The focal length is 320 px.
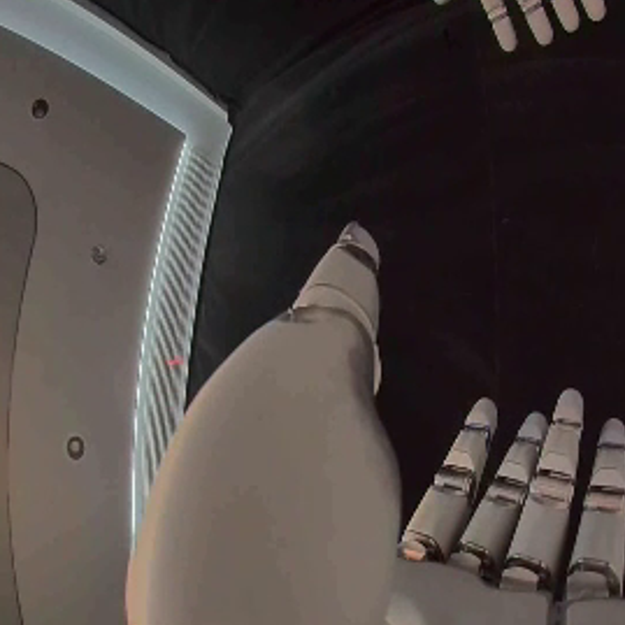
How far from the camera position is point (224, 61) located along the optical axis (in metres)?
1.359

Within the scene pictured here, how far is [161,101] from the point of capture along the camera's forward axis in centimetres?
134.4

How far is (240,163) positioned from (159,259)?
0.463m

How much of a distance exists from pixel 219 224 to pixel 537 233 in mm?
1197

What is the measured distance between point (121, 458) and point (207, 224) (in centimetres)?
84.3

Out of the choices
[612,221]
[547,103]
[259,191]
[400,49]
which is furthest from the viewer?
[259,191]

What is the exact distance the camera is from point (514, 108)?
0.516 meters

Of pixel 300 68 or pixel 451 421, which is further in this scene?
pixel 300 68

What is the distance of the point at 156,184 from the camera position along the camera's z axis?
1.292 meters

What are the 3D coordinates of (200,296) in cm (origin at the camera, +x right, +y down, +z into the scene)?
(-46.0, -6.2, 129.2)

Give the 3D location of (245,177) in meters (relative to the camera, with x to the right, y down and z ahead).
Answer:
(-0.284, -0.440, 1.273)

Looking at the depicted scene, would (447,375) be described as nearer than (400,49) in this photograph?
Yes

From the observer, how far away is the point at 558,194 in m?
0.419

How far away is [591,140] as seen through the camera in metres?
0.390

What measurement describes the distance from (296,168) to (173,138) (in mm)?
758

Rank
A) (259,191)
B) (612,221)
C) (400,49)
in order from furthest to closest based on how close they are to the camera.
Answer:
(259,191) > (400,49) > (612,221)

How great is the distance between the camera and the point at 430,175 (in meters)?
0.628

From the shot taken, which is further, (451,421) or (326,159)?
(326,159)

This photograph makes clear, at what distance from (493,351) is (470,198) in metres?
0.252

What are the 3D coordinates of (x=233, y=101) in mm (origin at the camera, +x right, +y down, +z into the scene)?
(-451, -904, 1589)

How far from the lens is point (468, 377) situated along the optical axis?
0.465 meters

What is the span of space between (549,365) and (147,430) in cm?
122.6

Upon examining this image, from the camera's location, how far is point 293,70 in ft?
4.140
